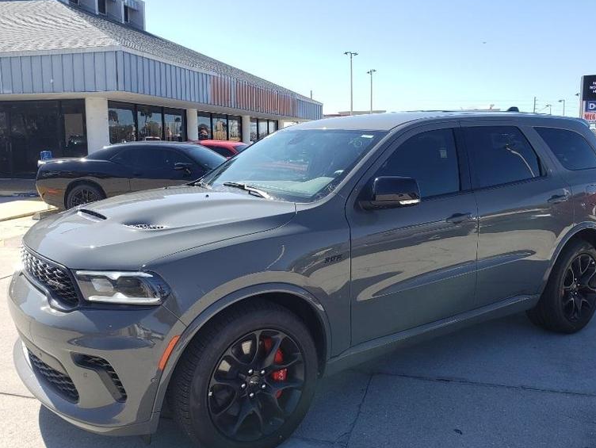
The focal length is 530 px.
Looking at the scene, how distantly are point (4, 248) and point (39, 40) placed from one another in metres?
12.4

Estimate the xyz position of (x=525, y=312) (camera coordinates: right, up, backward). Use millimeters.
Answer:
(2012, -777, -4757)

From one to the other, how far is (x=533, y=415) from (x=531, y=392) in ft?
1.01

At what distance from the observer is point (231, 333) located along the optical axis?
8.28ft

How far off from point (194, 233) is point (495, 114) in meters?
2.71

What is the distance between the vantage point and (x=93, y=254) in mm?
2490

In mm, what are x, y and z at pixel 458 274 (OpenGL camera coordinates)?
(1041, -329, -3486)

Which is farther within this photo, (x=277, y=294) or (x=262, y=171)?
(x=262, y=171)

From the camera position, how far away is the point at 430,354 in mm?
4066

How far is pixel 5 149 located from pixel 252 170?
724 inches

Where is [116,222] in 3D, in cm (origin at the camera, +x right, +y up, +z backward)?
(-98, 1, -286)

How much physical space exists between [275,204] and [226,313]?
2.38 feet

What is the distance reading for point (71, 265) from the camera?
2483 millimetres

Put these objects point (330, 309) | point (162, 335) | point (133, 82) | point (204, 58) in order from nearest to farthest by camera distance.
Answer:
point (162, 335) → point (330, 309) → point (133, 82) → point (204, 58)

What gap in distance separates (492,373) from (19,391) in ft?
10.5

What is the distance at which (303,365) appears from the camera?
284 centimetres

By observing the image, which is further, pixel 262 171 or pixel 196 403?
pixel 262 171

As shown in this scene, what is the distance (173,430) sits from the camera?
301 cm

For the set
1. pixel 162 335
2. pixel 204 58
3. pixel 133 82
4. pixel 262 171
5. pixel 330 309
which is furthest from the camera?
pixel 204 58

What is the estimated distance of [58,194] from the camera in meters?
10.3

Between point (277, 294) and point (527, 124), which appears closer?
point (277, 294)

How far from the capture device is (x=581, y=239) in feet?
14.6

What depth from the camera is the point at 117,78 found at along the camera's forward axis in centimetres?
1589
